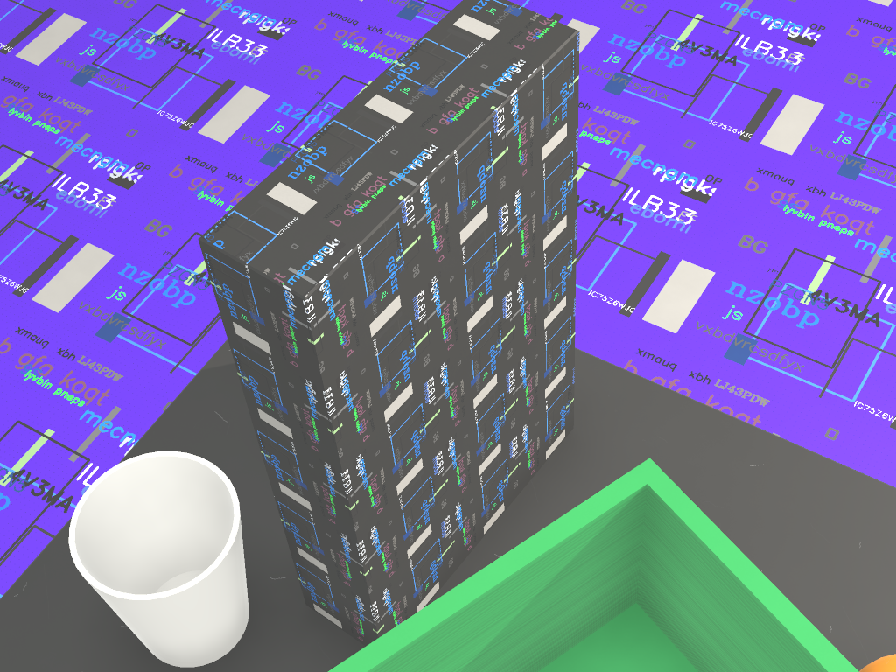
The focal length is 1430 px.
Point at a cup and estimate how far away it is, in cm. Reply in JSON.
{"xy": [164, 548], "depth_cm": 76.2}
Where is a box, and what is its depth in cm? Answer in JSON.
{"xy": [412, 310], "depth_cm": 58.9}
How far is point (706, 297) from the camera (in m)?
2.02
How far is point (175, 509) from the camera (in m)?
0.74
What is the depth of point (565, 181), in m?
0.66
